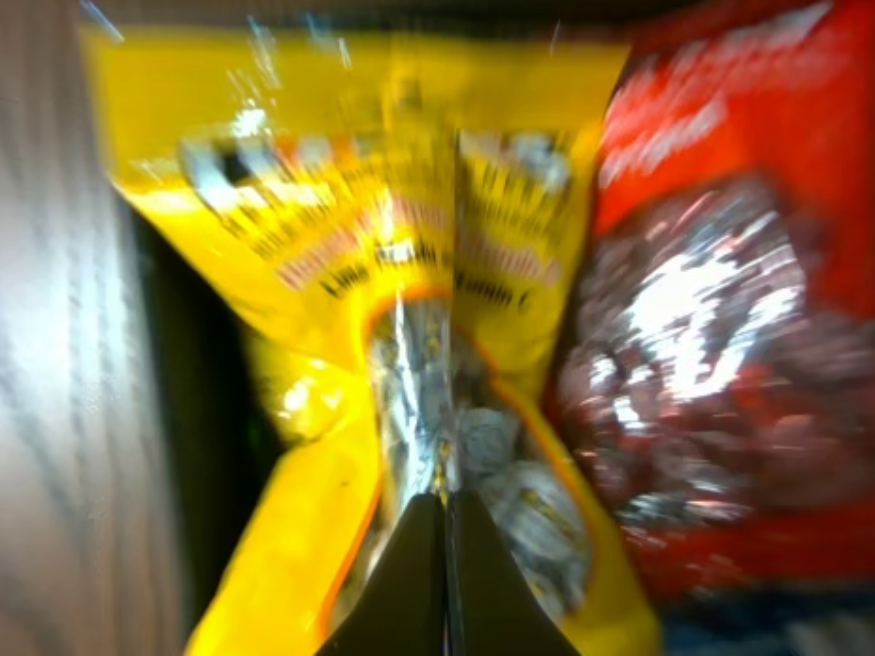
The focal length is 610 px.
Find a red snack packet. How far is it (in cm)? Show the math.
Position in the image: (794, 459)
Opposite edges: (679, 48), (838, 579)
Size in the image = √((838 − 679)² + (579 − 48)²) = 554 px
Actual size ≈ 12.7 cm
Distance from the camera = focal length × actual size ÷ size in the image = 610 × 12.7 ÷ 554 = 14.0 cm
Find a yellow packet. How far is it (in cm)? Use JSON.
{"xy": [325, 234], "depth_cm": 13.7}
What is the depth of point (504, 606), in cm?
6.3
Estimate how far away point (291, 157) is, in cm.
13.5
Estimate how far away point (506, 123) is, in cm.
14.7
